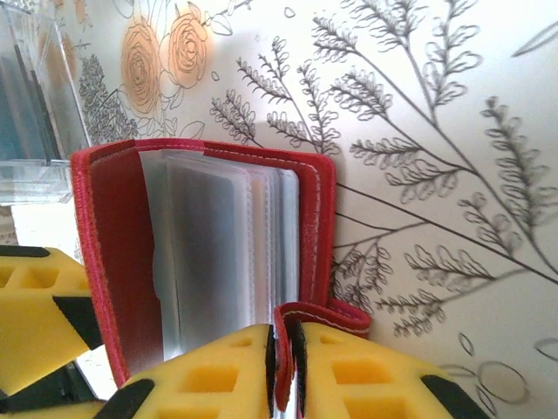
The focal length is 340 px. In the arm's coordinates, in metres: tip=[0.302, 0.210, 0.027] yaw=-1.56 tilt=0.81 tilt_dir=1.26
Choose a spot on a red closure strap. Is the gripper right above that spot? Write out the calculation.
Red closure strap: at (324, 316)
Going straight down, the gripper lands at: (285, 339)
Gap right in the image ~ 0.007 m
Gap up in the image ~ 0.006 m
Image right, in the arm's axes = (cos(yaw), sin(yaw)) = (cos(-1.56), sin(-1.56)) = (0.011, -1.000)
Image up, in the arm's axes = (-sin(yaw), cos(yaw)) = (1.000, 0.011)
Move = gap right * image right + gap up * image up = 0.007 * (0.011, -1.000) + 0.006 * (1.000, 0.011) = (0.006, -0.007) m
Target = tip + move = (0.302, 0.210) + (0.006, -0.007) = (0.308, 0.203) m
Distance to move = sqrt(0.006**2 + (-0.007)**2) = 0.009 m
Lined up (within 0.02 m)? 0.009 < 0.02, so yes
